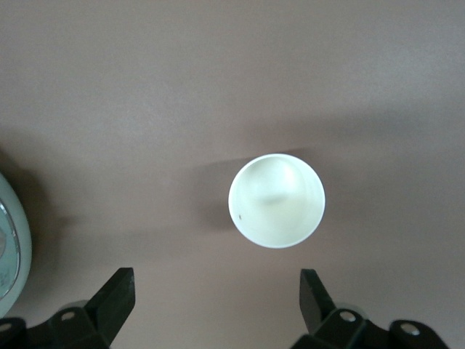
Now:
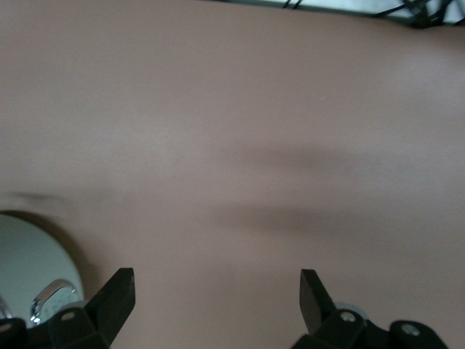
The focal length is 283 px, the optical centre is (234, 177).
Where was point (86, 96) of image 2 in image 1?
out of view
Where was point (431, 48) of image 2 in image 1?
out of view
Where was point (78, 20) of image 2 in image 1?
out of view
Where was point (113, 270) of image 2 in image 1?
[53, 169]
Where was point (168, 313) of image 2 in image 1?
[139, 210]
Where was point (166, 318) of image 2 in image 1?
[138, 217]
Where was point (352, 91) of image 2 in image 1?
out of view
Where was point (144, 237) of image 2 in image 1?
[76, 114]
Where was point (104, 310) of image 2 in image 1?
on the gripper
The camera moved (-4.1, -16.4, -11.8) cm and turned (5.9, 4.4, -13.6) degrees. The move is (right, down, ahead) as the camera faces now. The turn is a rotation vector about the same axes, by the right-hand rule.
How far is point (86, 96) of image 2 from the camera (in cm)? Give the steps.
Match in image 1: out of view, so can't triangulate
Depth ≈ 39.2 cm
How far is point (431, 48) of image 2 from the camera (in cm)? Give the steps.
Match in image 1: out of view, so can't triangulate
Depth ≈ 39.3 cm
